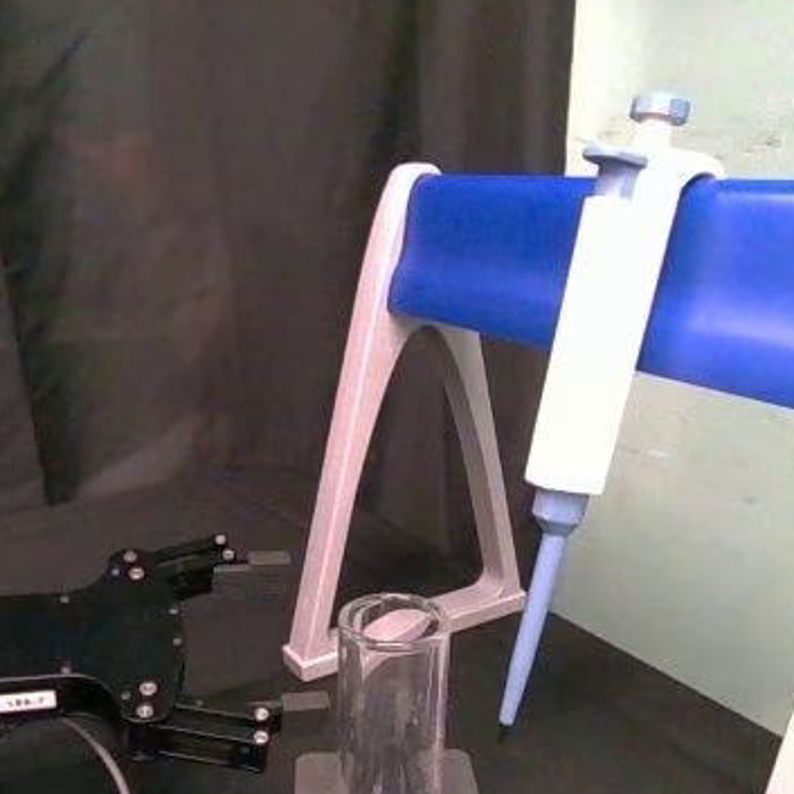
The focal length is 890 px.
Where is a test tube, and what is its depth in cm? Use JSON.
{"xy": [390, 630], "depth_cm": 13.9}
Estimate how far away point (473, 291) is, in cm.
39.9
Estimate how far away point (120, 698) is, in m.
0.316
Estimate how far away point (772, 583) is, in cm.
76.5
